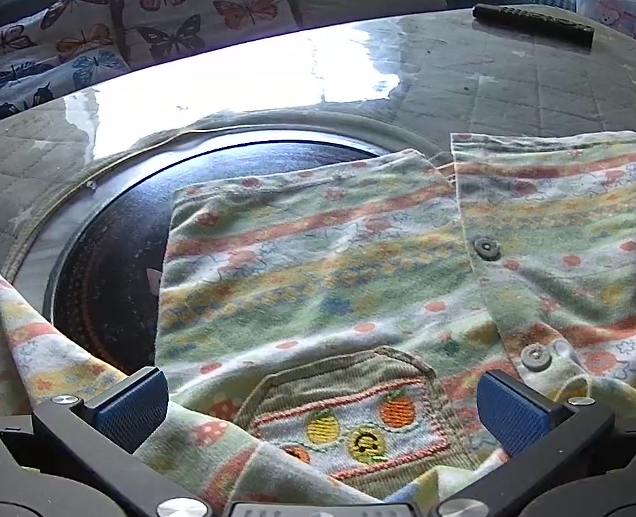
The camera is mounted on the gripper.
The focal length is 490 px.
Depth of the point at (91, 470) from the viewer? (in inches) Number only. -> 2.8
distance from camera to the dark round inset at (112, 241)? (in inches) Number only. -> 10.7
Tell me how far it is between the table at (611, 85) and the remote at (534, 23). (in inches) Number only. -> 6.9
Now determine: the table at (611, 85) or the point at (246, 320), which is farther from the camera? -> table at (611, 85)
